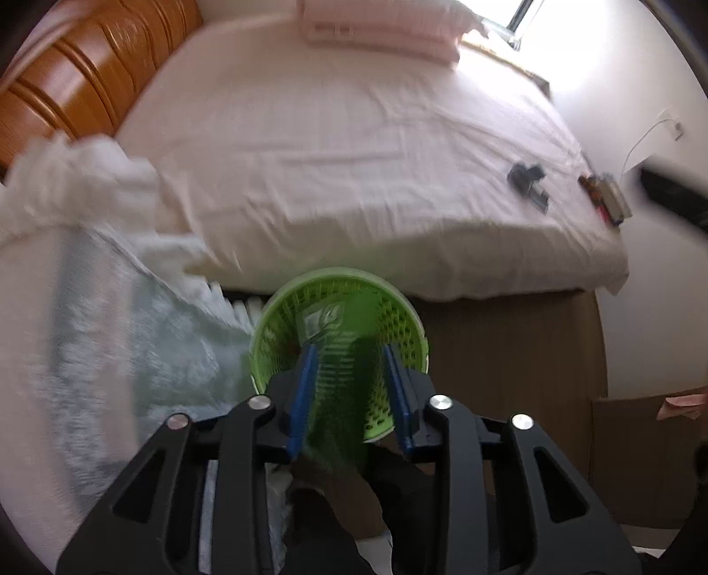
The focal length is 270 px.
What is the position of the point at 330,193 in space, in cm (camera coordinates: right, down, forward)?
(-3.5, -18.1, 49.3)

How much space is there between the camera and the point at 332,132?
0.552 meters

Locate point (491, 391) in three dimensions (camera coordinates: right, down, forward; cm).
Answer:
(55.5, 40.0, 90.3)

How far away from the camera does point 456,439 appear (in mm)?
61

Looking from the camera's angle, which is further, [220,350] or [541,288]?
[541,288]

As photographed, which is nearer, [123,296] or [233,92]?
[123,296]

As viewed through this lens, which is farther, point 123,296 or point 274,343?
point 274,343

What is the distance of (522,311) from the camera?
102.2 centimetres

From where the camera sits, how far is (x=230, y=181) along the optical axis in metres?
0.472

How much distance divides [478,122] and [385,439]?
3.588ft

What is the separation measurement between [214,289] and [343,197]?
0.288 meters

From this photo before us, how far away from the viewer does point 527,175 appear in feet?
1.890

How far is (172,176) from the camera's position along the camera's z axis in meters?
0.455

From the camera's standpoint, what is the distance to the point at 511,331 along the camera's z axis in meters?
0.984

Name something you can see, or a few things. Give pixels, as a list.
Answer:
- blurred green wrapper [340, 398]

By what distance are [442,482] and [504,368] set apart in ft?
3.621

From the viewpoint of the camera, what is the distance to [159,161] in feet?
1.511

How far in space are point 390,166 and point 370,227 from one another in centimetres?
17.3
